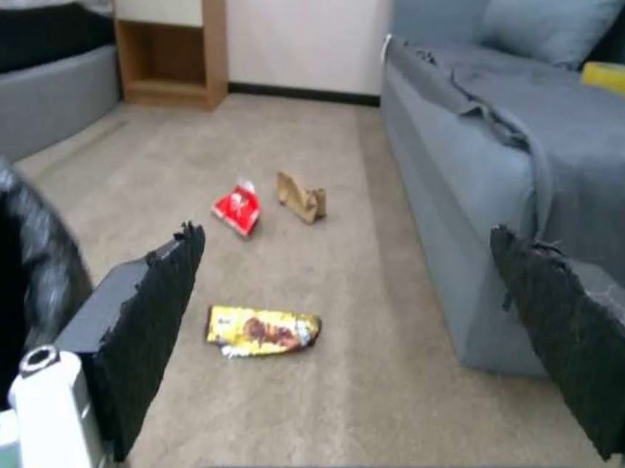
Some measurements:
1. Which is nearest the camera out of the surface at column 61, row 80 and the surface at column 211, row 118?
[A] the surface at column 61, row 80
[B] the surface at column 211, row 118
A
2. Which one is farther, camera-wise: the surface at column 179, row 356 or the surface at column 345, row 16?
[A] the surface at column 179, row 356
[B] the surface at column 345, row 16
B
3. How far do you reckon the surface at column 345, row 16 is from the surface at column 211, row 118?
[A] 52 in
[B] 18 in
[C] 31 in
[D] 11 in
C
